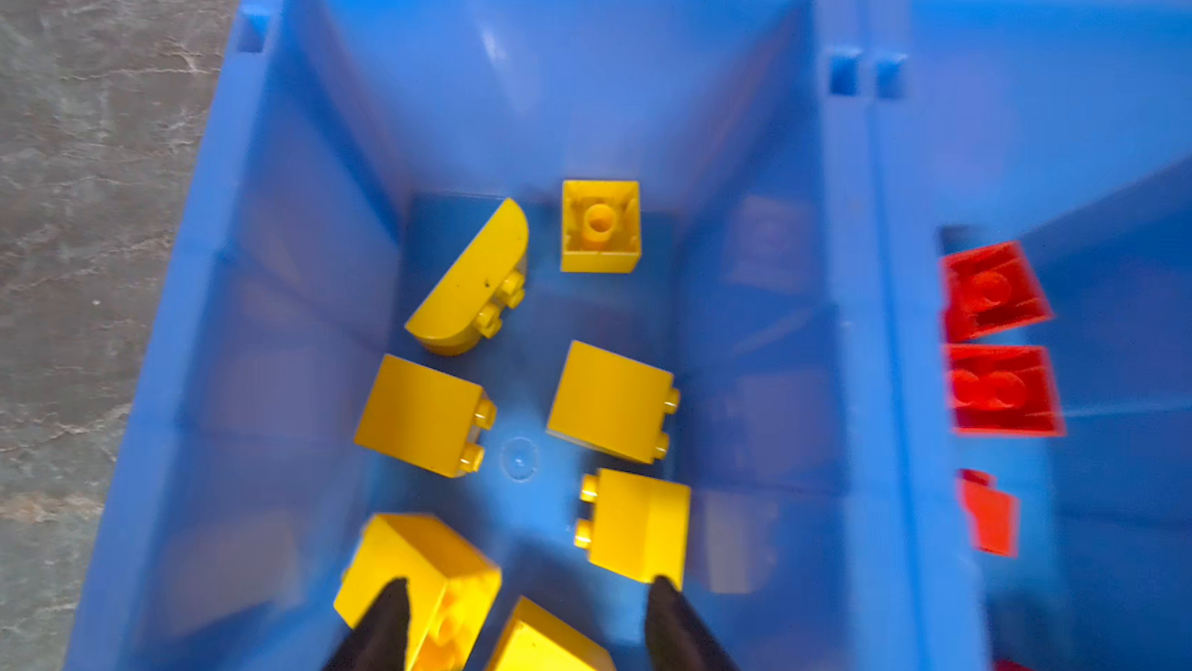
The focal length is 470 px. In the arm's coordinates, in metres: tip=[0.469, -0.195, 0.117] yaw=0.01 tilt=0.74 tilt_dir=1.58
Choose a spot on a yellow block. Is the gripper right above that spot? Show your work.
Yellow block: at (413, 546)
Spot straight below the gripper: (523, 542)
Error right in the picture ≈ -0.035 m
Error up in the picture ≈ 0.004 m
Picture right, in the arm's axes = (cos(yaw), sin(yaw)) = (cos(0.01), sin(0.01)) = (1.000, 0.010)
Picture up, in the arm's axes = (-sin(yaw), cos(yaw)) = (-0.010, 1.000)
Move = error right * picture right + error up * picture up = -0.035 * (1.000, 0.010) + 0.004 * (-0.010, 1.000) = (-0.035, 0.004) m
Goal = tip + move = (0.469, -0.195) + (-0.035, 0.004) = (0.434, -0.191) m
Length of the move = sqrt((-0.035)^2 + 0.004^2) = 0.035 m
Lined up (within 0.02 m)? 0.035 >= 0.02, so no
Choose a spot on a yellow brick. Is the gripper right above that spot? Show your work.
Yellow brick: at (618, 398)
Spot straight below the gripper: (523, 542)
Error right in the picture ≈ 0.035 m
Error up in the picture ≈ 0.049 m
Picture right, in the arm's axes = (cos(yaw), sin(yaw)) = (cos(0.01), sin(0.01)) = (1.000, 0.010)
Picture up, in the arm's axes = (-sin(yaw), cos(yaw)) = (-0.010, 1.000)
Move = error right * picture right + error up * picture up = 0.035 * (1.000, 0.010) + 0.049 * (-0.010, 1.000) = (0.035, 0.049) m
Goal = tip + move = (0.469, -0.195) + (0.035, 0.049) = (0.504, -0.146) m
Length of the move = sqrt(0.035^2 + 0.049^2) = 0.060 m
Lined up (within 0.02 m)? 0.060 >= 0.02, so no
